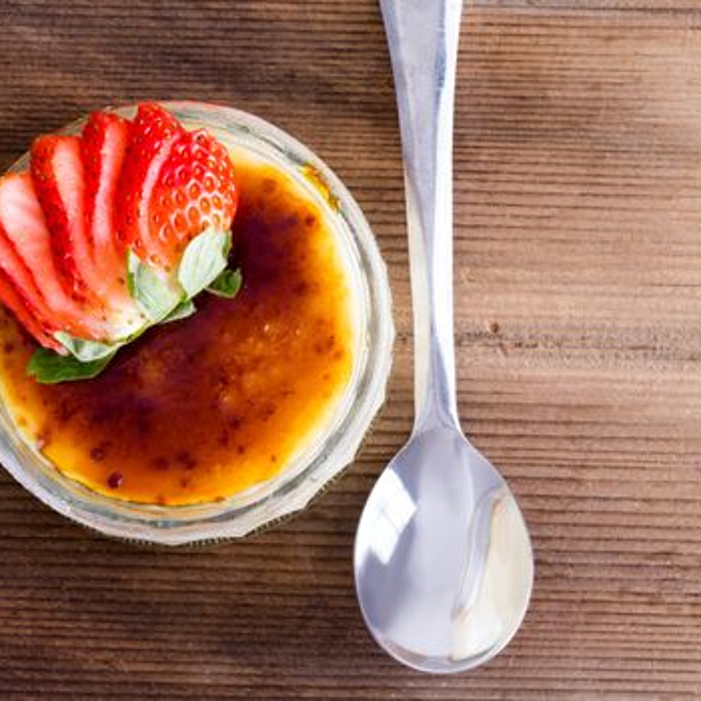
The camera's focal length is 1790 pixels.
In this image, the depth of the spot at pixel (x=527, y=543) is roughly fourteen inches.
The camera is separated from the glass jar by thirteen inches.
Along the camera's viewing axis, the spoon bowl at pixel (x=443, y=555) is fourteen inches out.
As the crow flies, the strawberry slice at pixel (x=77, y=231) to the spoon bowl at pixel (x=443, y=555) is four inches.
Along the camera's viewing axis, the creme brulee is thirteen inches out.
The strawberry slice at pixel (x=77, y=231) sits twelve inches from the camera.
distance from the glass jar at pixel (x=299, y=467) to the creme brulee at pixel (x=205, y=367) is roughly one inch
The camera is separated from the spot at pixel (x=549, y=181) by fourteen inches.
